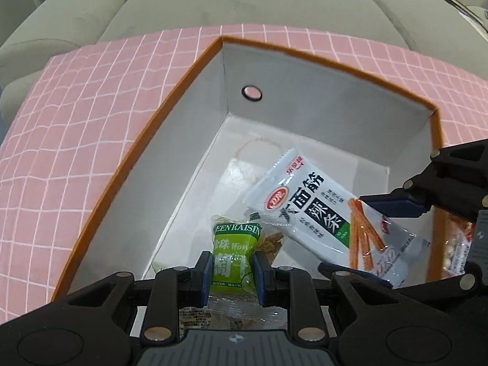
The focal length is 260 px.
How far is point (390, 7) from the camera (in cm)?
47.5
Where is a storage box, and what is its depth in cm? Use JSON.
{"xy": [136, 158], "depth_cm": 16.2}
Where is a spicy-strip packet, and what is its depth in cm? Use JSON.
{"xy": [318, 214], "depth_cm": 16.7}
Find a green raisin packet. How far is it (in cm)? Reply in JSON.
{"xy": [234, 259], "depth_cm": 13.9}
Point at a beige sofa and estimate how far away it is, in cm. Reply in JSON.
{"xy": [234, 0], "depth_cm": 44.6}
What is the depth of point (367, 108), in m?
0.213
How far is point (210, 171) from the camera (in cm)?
27.5
